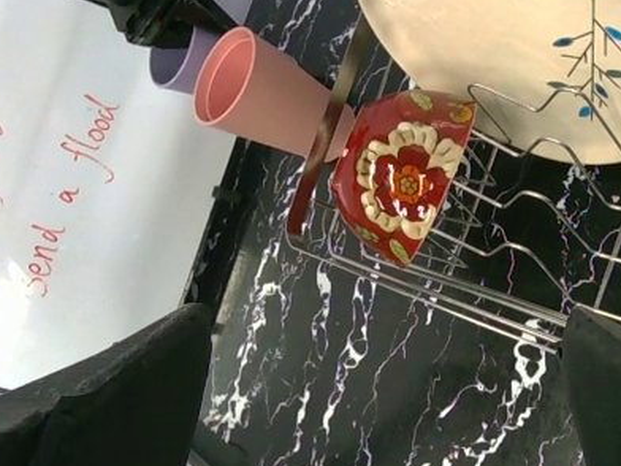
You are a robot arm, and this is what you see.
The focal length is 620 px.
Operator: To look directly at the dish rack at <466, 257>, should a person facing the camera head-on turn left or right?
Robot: left
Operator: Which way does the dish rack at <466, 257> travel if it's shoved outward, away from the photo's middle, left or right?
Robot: right
